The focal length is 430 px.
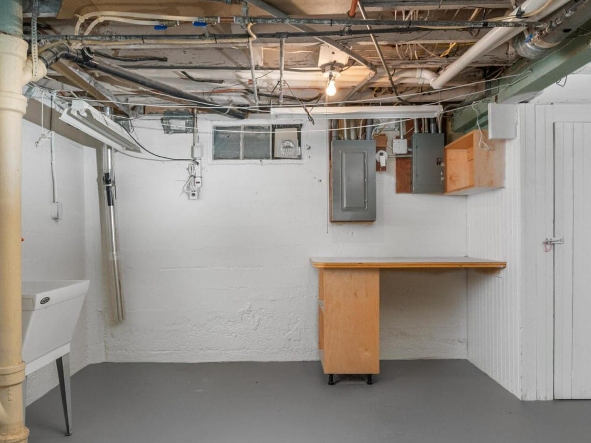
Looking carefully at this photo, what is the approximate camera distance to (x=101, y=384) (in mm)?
2993

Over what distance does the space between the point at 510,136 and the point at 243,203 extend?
2.05 m

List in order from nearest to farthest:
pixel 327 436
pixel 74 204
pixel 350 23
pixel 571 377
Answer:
pixel 350 23, pixel 327 436, pixel 571 377, pixel 74 204

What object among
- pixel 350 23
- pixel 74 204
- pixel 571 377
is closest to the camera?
pixel 350 23

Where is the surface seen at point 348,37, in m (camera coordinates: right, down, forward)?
(0.27, -0.95, 2.27)

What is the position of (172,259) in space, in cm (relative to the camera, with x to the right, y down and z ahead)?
(-105, 33, 360)

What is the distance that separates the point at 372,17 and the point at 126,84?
1717 mm

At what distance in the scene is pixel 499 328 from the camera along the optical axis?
9.99 ft

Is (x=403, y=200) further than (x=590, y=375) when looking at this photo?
Yes

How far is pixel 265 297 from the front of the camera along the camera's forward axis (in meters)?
3.62

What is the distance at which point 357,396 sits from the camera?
278 centimetres

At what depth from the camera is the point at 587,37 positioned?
1.99 m

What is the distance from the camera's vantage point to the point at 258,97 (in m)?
3.49

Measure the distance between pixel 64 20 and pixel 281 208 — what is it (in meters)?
2.07

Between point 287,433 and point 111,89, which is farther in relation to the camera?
point 111,89

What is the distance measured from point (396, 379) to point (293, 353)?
0.89 metres

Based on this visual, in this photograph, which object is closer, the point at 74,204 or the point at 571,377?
the point at 571,377

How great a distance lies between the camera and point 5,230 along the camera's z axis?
165 centimetres

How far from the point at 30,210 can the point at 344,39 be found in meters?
2.19

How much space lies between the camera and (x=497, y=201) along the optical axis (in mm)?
3097

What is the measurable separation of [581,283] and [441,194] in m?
1.26

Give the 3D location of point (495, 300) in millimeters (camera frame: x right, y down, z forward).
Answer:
(1431, 575, 3110)

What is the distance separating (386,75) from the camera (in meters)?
3.01
